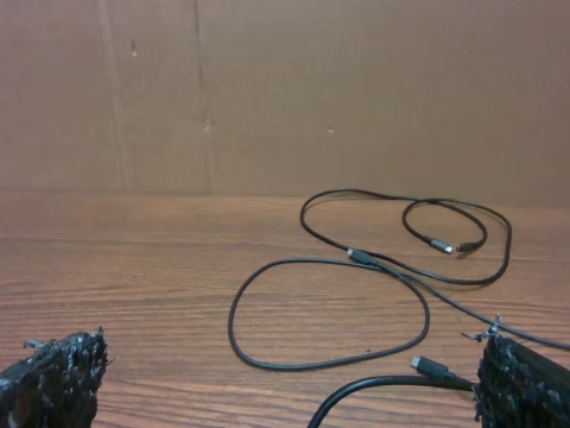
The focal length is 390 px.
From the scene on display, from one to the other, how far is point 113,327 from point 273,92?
0.39 m

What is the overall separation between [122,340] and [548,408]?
35.1 cm

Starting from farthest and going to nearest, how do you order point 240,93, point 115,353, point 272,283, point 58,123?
point 58,123, point 240,93, point 272,283, point 115,353

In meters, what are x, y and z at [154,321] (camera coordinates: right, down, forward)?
(-0.125, 0.103, 0.374)

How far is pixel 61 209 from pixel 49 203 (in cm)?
3.6

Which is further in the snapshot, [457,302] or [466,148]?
[466,148]

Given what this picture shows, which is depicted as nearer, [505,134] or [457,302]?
[457,302]

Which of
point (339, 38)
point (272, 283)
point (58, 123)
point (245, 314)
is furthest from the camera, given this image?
point (58, 123)

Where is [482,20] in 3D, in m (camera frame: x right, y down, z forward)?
(0.268, -0.262, 0.509)

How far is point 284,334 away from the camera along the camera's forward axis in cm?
35.5

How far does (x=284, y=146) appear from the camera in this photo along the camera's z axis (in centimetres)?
60.9

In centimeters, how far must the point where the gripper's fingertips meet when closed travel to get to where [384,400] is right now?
23.5

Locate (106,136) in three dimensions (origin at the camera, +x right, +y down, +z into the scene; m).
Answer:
(-0.289, -0.126, 0.629)

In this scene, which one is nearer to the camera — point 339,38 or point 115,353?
point 115,353

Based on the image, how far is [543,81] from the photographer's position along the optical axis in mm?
532

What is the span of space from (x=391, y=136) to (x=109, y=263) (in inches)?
16.93

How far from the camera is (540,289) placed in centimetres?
40.7

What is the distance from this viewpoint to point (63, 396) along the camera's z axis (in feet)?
0.26

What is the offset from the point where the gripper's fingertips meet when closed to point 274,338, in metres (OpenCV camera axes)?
(-0.011, 0.078, 0.256)

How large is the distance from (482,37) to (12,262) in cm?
67.3

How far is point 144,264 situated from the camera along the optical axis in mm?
461

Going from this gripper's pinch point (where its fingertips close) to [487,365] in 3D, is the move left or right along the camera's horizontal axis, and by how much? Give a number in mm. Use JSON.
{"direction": "right", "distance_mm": 47}

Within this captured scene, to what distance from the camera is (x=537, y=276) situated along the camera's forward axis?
0.43m

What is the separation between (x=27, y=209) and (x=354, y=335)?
538 mm

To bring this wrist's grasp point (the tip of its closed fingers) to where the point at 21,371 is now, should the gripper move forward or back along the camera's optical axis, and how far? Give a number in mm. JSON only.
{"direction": "back", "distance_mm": 25}

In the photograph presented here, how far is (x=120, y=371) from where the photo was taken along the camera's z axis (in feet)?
1.05

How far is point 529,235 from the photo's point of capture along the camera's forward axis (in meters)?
0.51
